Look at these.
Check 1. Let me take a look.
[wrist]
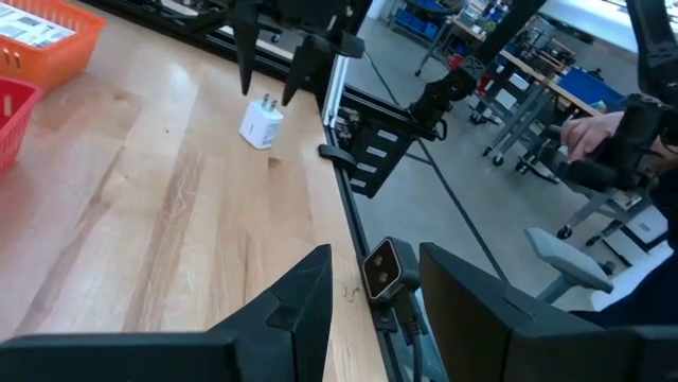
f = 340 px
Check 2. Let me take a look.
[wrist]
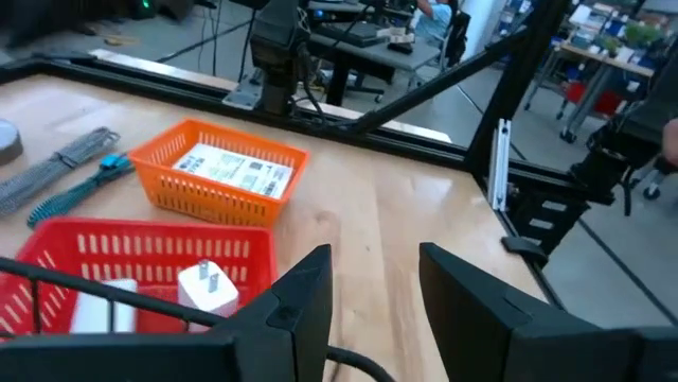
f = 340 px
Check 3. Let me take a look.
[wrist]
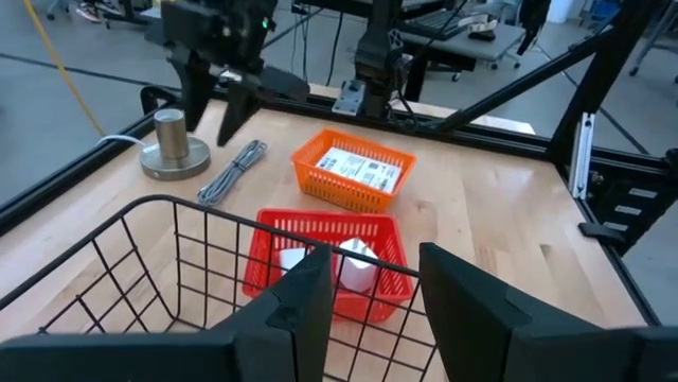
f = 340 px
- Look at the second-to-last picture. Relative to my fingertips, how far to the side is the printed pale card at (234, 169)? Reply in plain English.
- To line the gripper up with the printed pale card at (234, 169), it needs to move 12.8 centimetres left.
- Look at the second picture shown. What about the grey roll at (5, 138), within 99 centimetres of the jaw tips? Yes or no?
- yes
